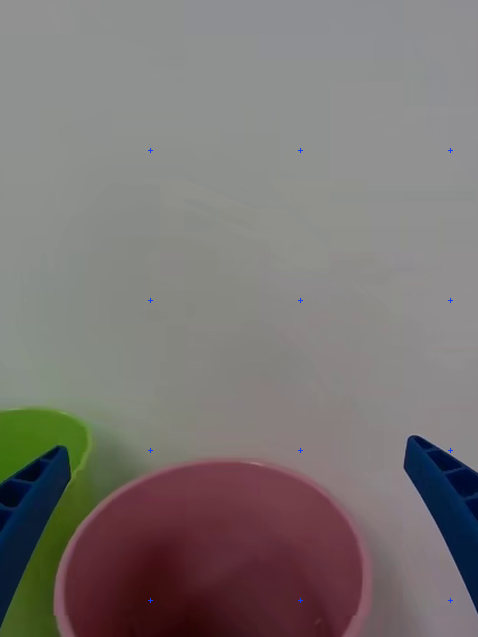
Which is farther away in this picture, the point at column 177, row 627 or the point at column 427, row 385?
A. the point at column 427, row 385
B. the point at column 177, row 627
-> B. the point at column 177, row 627
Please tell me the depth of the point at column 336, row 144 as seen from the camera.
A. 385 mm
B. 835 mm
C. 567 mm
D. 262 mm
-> D. 262 mm
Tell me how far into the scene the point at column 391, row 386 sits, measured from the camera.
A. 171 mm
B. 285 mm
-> B. 285 mm
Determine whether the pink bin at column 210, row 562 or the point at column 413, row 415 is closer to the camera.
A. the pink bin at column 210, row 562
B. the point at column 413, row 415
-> B. the point at column 413, row 415
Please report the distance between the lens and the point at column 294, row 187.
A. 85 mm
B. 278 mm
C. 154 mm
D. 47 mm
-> B. 278 mm
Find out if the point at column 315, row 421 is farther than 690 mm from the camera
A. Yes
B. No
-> B. No
